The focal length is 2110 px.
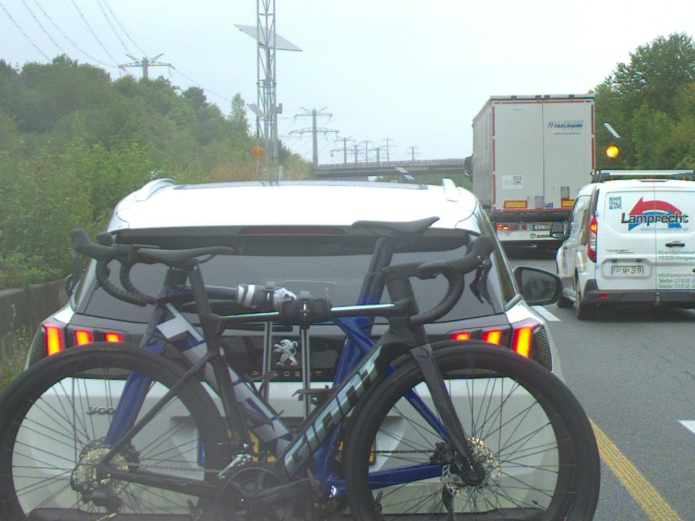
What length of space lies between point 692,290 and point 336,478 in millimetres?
19959

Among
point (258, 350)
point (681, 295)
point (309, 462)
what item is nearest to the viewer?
point (309, 462)

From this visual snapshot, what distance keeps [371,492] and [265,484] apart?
0.28m

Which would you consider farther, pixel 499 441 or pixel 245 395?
pixel 499 441

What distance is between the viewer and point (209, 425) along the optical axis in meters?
6.21

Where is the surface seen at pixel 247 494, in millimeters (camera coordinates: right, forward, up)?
(-260, 5551, -609)

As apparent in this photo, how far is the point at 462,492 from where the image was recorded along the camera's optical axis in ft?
18.6

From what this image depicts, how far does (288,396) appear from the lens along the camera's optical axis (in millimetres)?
6108

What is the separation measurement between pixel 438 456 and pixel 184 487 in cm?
93

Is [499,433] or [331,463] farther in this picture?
[499,433]

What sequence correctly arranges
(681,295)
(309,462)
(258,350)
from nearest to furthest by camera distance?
(309,462)
(258,350)
(681,295)

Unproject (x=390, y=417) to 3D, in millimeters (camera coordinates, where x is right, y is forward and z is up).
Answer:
(113, 5515, -409)

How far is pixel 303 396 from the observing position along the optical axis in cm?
613

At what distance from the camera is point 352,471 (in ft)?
19.3

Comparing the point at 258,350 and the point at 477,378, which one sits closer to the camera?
the point at 477,378

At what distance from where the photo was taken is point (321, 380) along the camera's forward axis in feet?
19.4

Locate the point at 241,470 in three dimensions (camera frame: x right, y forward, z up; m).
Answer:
(-0.29, 5.70, -0.56)

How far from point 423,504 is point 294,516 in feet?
2.40

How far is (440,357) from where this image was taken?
600 centimetres

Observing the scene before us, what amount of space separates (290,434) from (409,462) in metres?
0.45

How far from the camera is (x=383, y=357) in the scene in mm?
5777

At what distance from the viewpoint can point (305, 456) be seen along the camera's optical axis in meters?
5.85

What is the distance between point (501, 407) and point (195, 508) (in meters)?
0.95
